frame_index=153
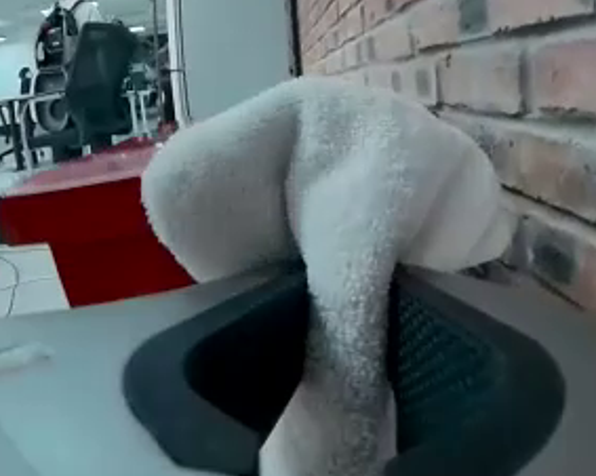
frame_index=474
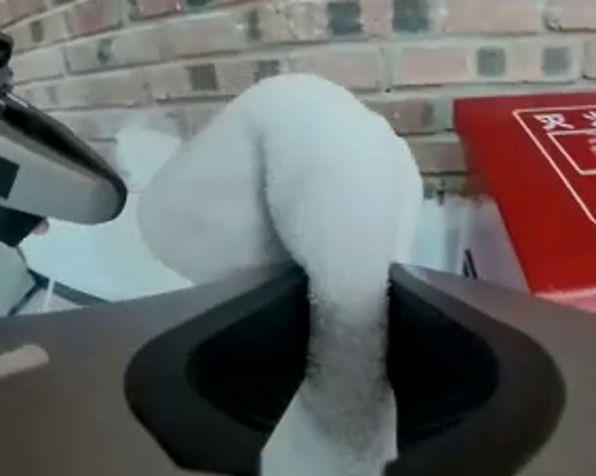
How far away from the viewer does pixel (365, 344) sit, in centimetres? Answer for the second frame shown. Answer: 10.3 centimeters
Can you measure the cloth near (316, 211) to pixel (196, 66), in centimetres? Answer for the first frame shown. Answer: 148.0 centimeters
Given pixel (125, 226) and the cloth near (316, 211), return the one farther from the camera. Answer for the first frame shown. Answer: Pixel (125, 226)
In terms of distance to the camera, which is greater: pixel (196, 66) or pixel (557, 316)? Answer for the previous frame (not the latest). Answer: Pixel (196, 66)
